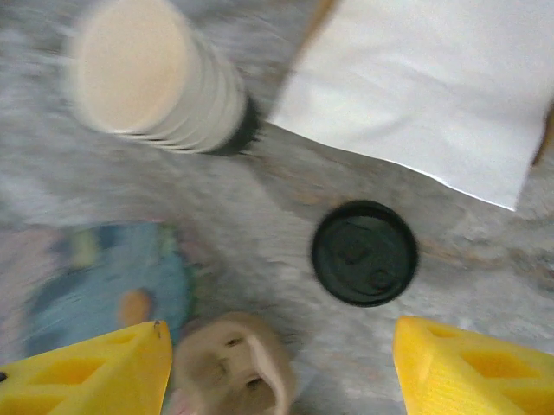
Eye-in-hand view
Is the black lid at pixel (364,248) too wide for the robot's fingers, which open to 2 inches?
yes
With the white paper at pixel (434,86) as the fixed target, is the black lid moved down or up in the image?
up
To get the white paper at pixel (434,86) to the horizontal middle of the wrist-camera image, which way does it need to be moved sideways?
left
